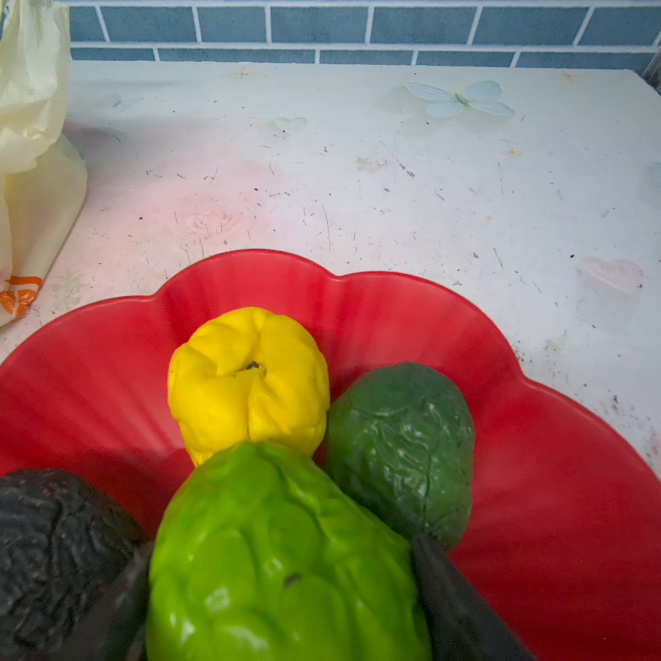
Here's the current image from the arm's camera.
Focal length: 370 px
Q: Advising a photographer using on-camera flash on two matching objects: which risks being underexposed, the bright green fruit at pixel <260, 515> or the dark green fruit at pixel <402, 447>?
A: the dark green fruit
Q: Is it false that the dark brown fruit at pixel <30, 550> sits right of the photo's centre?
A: yes
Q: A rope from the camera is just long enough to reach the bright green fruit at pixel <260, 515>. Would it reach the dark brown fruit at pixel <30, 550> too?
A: no
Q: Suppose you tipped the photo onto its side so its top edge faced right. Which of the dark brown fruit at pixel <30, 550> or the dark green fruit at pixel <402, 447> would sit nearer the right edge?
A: the dark green fruit
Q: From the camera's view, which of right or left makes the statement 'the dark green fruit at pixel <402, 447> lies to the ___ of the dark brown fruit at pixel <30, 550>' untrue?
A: left
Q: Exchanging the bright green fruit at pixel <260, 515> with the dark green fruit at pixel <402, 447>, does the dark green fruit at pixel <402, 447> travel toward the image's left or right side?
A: left
